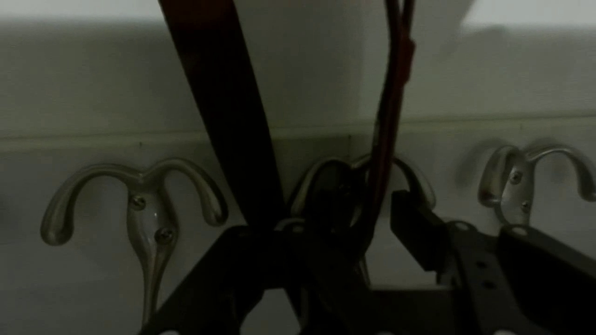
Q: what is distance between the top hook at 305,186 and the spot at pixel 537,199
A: about 0.135m
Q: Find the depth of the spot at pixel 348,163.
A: about 0.165m
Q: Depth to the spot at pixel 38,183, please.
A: about 0.144m
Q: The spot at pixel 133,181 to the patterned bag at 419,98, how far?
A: patterned bag not found
